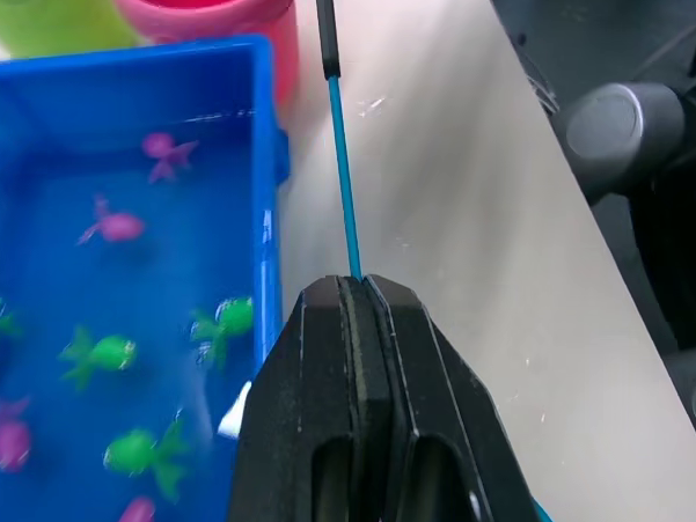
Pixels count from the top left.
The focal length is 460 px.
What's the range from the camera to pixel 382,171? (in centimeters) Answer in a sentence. The distance between the lens and pixel 382,171 is 32.5 cm.
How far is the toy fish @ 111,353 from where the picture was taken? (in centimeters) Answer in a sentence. Along the camera's viewing axis, the toy fish @ 111,353 is 22.2 cm out.
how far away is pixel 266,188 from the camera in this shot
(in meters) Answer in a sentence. From where the picture was taken, pixel 266,188 is about 0.209 m away.
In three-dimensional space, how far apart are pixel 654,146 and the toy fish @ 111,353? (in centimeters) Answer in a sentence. Pixel 654,146 and the toy fish @ 111,353 are 42.8 cm apart.
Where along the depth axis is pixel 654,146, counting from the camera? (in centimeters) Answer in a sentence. Pixel 654,146 has a depth from the camera of 37.5 cm.
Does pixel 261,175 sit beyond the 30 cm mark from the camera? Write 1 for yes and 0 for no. 0
